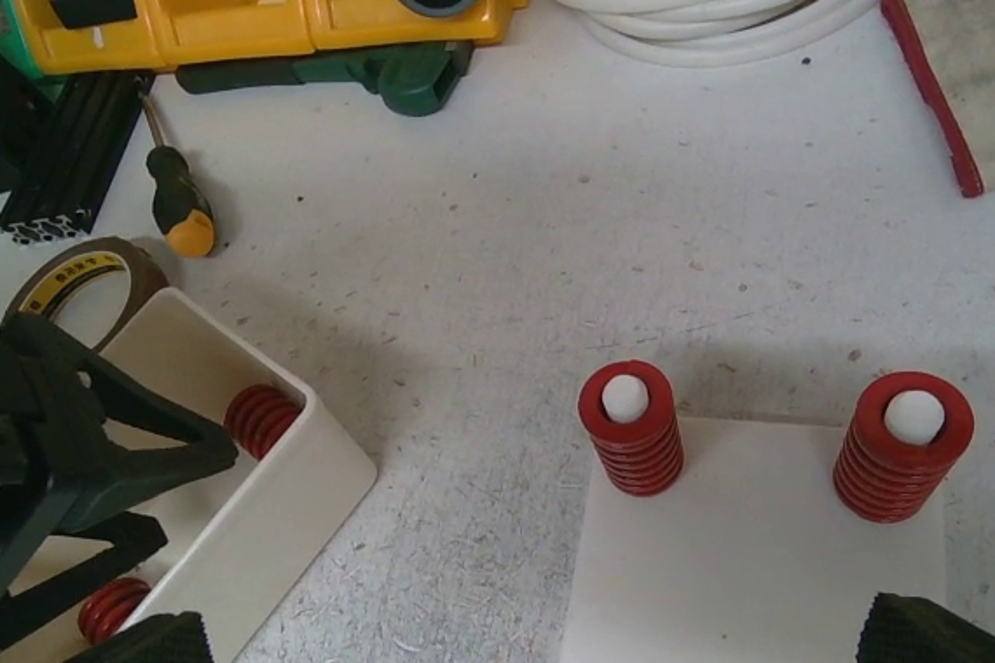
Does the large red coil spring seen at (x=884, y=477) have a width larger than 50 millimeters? No.
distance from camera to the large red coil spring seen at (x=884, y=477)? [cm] Approximately 20 centimeters.
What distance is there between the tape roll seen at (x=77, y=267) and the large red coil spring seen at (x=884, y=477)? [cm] Approximately 44 centimeters.
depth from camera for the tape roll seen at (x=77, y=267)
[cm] Approximately 41 centimeters.
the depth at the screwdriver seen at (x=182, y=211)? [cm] Approximately 38 centimeters.
